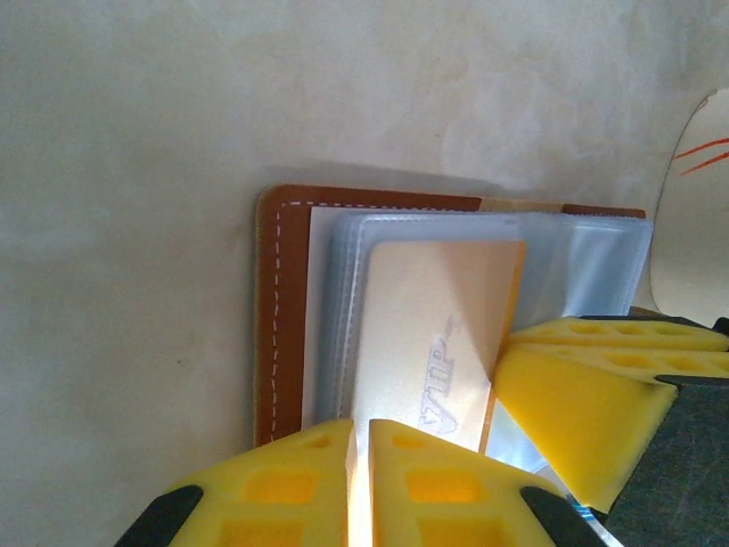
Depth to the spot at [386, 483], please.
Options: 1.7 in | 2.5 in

2.5 in

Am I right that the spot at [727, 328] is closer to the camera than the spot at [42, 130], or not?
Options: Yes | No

No

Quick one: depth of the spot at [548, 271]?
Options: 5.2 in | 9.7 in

5.2 in

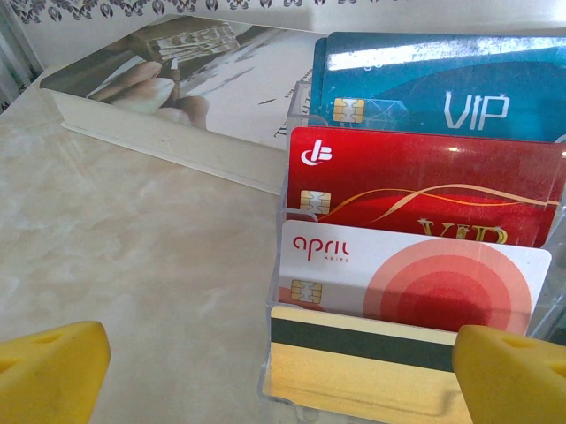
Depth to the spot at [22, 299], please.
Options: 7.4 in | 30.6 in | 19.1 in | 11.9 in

7.4 in

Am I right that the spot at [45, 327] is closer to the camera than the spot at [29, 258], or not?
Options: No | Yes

Yes

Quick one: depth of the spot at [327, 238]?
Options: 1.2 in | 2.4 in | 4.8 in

4.8 in

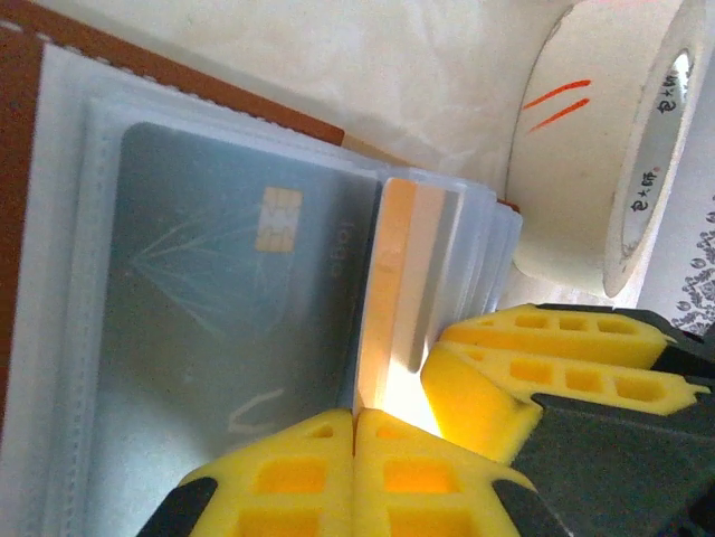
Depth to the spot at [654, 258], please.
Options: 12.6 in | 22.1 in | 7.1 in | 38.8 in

22.1 in

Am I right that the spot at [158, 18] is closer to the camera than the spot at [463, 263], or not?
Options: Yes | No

Yes

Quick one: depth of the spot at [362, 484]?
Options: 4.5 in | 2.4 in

2.4 in

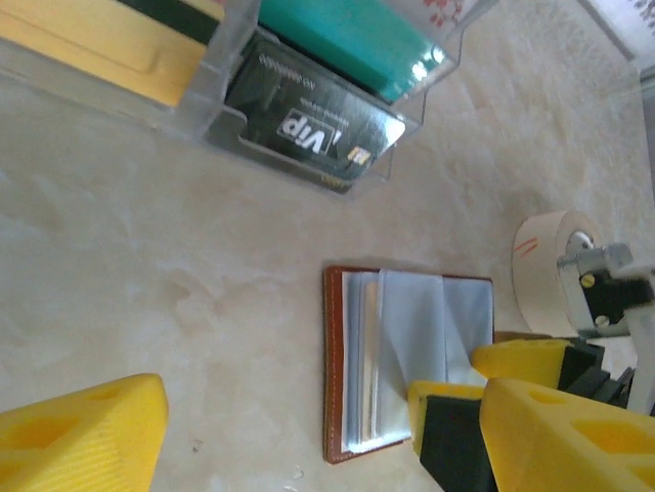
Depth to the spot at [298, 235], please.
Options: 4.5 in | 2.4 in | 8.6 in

8.6 in

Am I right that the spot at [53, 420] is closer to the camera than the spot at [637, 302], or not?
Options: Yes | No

Yes

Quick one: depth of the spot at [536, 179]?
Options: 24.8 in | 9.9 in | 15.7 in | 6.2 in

15.7 in

